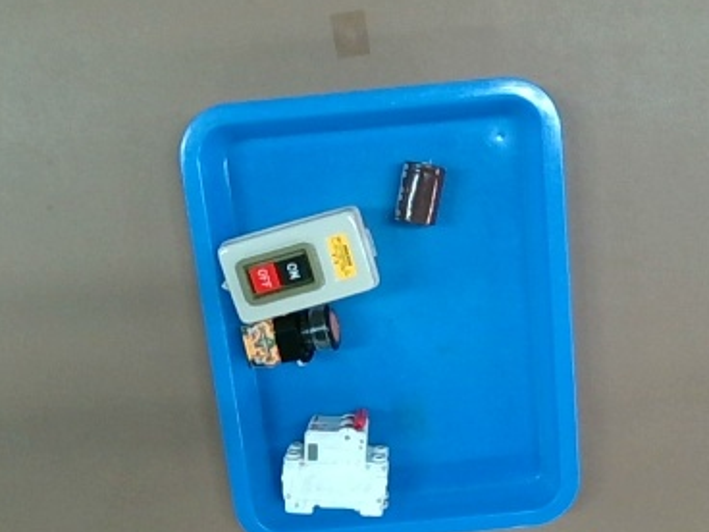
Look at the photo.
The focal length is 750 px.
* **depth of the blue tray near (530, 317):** 55.5 centimeters.
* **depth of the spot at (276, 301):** 51.5 centimeters.
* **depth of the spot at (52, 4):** 55.0 centimeters.
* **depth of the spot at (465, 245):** 55.3 centimeters.
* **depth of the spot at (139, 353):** 58.3 centimeters.
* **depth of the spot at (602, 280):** 55.0 centimeters.
